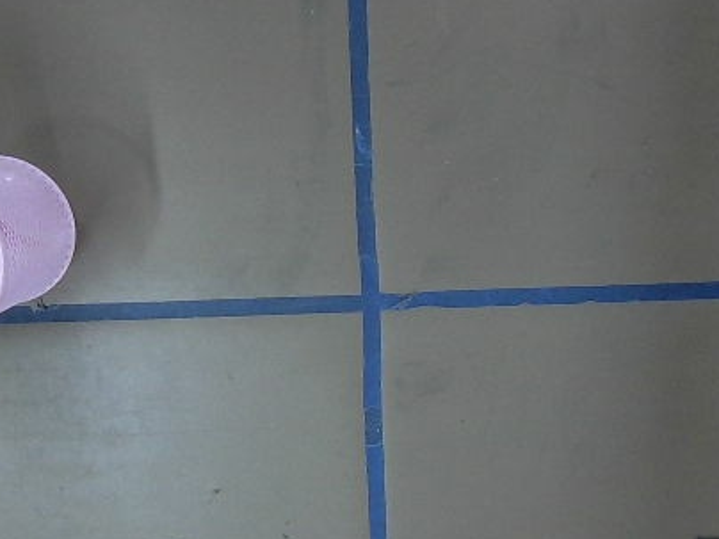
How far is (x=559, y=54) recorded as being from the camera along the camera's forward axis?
0.437 m

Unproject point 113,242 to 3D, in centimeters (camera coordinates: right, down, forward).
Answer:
(-13.7, -1.5, 46.2)

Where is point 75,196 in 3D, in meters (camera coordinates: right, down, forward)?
(-0.156, -0.040, 0.457)

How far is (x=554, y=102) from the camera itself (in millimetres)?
441

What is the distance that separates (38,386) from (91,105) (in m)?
0.163

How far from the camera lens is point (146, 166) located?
0.453 meters

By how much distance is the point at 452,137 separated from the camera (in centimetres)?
44.6

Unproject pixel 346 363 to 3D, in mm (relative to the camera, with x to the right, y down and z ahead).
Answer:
(-8, 54, 471)

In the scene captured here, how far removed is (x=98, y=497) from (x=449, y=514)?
0.206 meters

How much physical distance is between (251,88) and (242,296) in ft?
0.376

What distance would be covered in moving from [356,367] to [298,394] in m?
0.037

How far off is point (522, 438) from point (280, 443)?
0.140m

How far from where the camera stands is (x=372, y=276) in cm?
46.1

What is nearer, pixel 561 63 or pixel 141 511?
pixel 561 63

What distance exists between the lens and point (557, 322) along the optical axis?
0.463m

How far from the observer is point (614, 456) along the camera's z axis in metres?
0.477

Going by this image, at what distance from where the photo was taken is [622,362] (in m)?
0.467

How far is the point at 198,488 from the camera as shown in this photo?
48.7 centimetres

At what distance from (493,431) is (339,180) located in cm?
16.9

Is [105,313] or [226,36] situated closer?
[226,36]
